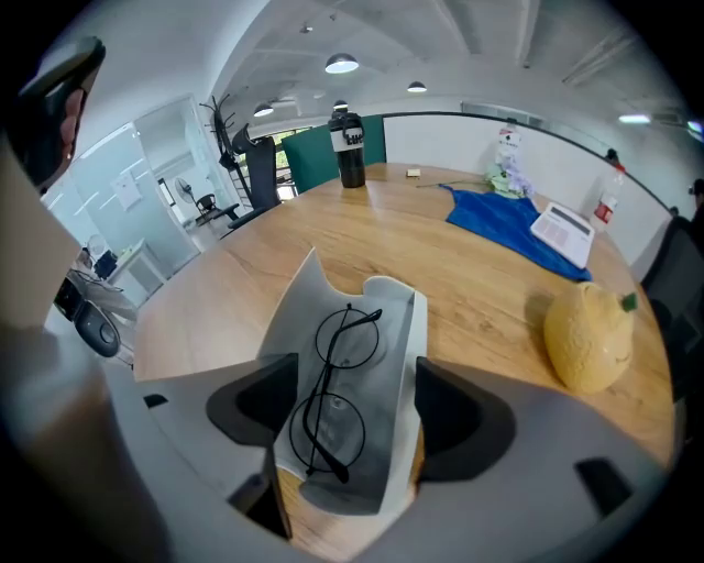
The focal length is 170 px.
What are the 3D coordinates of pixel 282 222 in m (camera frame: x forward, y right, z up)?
(0.333, -0.154, 0.121)

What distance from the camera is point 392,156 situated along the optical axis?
24.68 inches

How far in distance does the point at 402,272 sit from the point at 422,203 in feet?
0.68

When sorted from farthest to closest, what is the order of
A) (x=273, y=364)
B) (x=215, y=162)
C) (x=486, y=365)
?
(x=215, y=162)
(x=486, y=365)
(x=273, y=364)

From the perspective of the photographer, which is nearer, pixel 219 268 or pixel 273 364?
pixel 273 364

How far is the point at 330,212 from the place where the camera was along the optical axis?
32.7 cm

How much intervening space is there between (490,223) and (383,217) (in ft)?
0.61

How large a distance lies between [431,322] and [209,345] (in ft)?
0.78

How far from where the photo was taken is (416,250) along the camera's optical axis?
20.9 centimetres

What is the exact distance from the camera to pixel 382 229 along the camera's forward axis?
0.838ft

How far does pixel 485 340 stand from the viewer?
4.54 inches

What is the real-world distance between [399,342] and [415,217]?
0.739 feet

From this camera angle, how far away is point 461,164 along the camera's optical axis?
1.554ft

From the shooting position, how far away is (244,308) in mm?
178

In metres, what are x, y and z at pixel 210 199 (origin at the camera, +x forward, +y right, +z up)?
(2.849, -3.222, 1.789)

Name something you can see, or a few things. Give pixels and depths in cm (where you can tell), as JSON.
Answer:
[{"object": "thin black round-rimmed glasses", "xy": [327, 377]}, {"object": "open white glasses case", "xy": [395, 318]}, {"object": "wooden table", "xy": [275, 263], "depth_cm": 23.1}, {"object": "black tumbler", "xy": [349, 138], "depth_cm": 32.3}, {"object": "yellow lemon-like fruit", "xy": [590, 335]}, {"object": "white calculator", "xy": [563, 229]}]

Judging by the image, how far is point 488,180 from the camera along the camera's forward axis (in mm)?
318

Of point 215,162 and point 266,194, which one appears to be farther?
point 215,162
